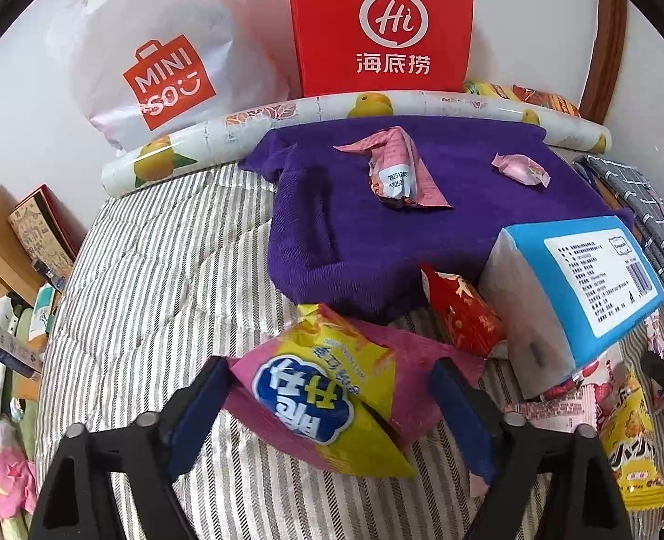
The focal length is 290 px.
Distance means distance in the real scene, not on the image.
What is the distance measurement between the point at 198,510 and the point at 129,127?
1.229ft

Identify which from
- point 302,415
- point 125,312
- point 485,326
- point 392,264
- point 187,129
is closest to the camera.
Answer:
point 302,415

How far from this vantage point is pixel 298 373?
9.7cm

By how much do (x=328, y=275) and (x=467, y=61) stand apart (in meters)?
0.37

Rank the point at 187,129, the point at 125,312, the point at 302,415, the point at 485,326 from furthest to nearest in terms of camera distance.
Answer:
the point at 187,129 → the point at 125,312 → the point at 485,326 → the point at 302,415

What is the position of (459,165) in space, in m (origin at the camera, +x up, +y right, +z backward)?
(0.113, 0.136, -0.271)

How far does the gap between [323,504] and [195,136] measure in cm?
33.4

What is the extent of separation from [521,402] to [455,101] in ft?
1.07

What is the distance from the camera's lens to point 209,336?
170 mm

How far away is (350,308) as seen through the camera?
152mm

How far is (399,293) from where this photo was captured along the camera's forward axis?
0.509 ft

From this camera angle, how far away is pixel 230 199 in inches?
10.17

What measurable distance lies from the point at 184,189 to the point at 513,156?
0.37 meters

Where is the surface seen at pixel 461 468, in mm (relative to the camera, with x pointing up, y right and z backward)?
(-102, 68, -111)

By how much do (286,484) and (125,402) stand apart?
120 mm

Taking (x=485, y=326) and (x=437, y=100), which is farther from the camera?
(x=437, y=100)

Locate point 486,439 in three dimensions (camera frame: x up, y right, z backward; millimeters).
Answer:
(-46, 43, -61)

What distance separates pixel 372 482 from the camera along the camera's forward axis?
0.11 meters

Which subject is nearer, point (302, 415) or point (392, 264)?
point (302, 415)

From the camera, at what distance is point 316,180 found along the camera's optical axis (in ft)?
0.79

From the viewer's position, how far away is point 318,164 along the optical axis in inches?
10.57

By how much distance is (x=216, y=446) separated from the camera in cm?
12.5
